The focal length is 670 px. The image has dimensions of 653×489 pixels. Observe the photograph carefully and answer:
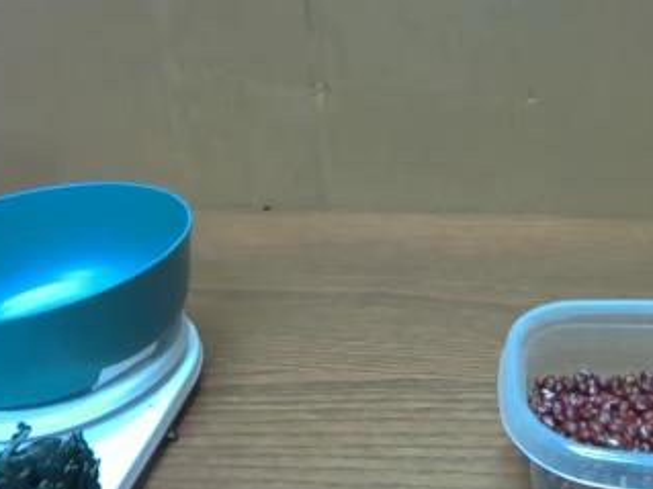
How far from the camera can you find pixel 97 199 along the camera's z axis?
0.453m

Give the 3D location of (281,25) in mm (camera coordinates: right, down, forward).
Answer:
(-38, -192, 589)

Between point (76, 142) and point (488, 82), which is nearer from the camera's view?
point (488, 82)

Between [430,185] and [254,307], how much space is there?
21.4 centimetres

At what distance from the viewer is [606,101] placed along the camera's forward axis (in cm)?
54.1

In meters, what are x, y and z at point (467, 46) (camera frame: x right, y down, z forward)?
(0.121, -0.170, 0.553)

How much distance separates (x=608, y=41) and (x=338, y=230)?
0.284 meters

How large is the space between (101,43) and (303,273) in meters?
0.296

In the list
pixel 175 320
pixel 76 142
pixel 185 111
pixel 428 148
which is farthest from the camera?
pixel 76 142

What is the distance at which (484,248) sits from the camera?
553mm

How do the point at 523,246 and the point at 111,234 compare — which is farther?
the point at 523,246

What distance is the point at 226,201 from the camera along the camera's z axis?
680mm

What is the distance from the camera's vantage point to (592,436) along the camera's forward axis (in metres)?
0.288

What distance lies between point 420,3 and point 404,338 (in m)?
0.286

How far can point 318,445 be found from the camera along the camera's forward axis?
1.202ft

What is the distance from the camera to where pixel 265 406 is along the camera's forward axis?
40.0cm

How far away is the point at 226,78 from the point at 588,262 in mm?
361

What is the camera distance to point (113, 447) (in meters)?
0.352

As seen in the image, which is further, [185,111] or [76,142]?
[76,142]

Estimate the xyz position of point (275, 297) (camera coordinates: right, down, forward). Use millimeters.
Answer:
(-36, 40, 513)

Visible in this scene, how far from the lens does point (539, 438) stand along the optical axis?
0.822 ft

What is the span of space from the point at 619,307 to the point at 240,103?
413mm

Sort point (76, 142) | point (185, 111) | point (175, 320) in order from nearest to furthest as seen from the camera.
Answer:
point (175, 320)
point (185, 111)
point (76, 142)
